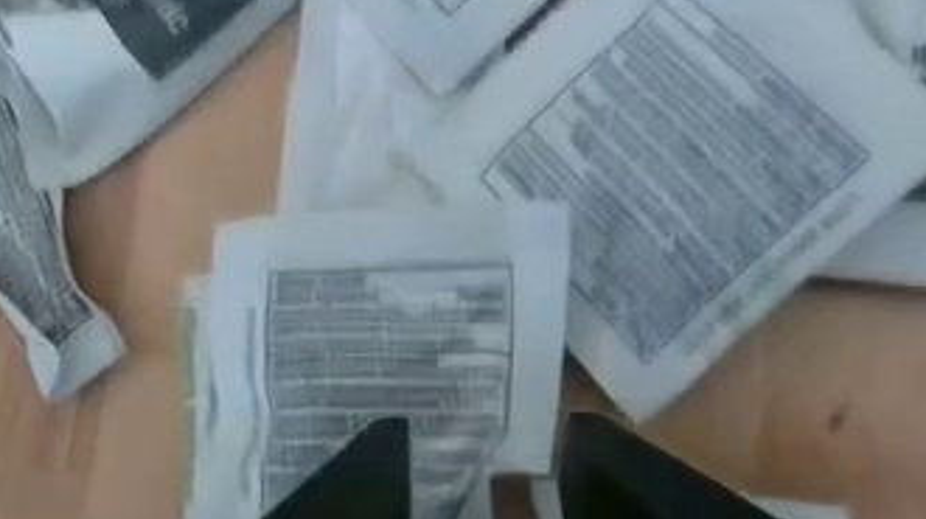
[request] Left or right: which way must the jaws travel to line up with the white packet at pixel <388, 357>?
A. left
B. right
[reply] A
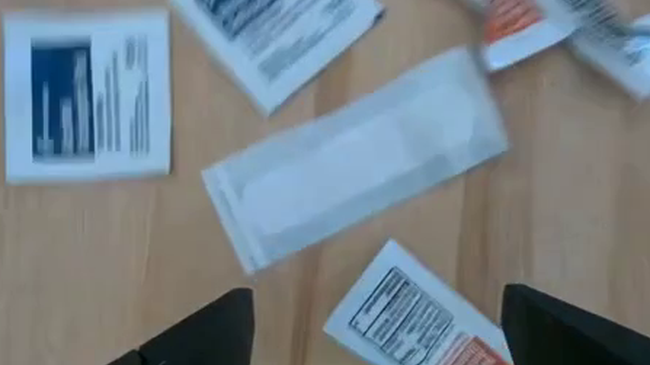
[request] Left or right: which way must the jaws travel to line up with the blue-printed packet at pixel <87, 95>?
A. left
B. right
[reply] A
